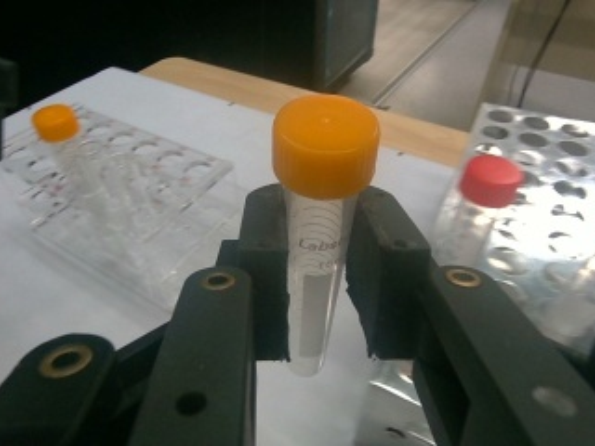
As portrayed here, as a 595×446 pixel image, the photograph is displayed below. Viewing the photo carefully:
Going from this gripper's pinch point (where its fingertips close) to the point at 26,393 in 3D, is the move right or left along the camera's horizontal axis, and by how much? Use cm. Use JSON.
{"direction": "left", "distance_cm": 4.0}

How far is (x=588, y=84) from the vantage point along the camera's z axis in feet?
6.483

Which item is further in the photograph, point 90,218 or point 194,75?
point 194,75

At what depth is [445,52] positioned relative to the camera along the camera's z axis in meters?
2.282

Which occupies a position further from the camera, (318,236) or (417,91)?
(417,91)

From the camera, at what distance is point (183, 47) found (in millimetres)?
1270

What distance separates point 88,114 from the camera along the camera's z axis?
0.308m

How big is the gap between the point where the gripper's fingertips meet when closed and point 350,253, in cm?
1.9

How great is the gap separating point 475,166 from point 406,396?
0.297ft

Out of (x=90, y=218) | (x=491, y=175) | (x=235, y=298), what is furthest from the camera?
(x=90, y=218)

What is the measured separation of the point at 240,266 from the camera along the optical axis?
0.252 ft

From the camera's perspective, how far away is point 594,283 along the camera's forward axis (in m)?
0.148

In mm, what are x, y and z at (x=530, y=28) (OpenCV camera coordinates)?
(711, -593, 1243)

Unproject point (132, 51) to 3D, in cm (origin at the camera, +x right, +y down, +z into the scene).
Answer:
(-47.2, -49.3, 114.3)

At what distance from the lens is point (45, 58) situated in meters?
0.935

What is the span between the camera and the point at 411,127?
18.06 inches

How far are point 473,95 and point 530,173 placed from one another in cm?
190.8

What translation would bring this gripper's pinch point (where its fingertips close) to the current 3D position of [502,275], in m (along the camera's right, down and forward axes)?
(0.091, 0.019, 0.080)

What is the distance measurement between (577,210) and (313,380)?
17.3cm

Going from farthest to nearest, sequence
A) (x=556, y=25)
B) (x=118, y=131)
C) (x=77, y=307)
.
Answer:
(x=556, y=25)
(x=118, y=131)
(x=77, y=307)

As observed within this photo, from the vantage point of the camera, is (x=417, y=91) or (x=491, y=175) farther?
(x=417, y=91)

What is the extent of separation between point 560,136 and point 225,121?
302 mm

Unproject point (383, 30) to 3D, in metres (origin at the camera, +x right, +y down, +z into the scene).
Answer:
(0.533, -1.190, 2.505)

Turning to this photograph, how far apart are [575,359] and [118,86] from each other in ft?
1.755

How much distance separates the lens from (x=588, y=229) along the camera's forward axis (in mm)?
213

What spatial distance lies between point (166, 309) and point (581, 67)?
1.472 meters

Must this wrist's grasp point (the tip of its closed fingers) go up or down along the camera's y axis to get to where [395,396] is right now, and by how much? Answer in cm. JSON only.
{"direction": "down", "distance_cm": 6.0}
